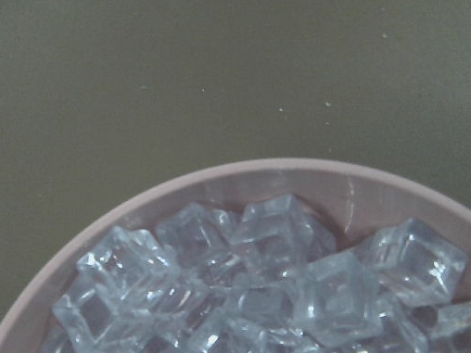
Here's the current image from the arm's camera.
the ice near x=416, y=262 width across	3.2 cm
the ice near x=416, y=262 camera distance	14.7 cm
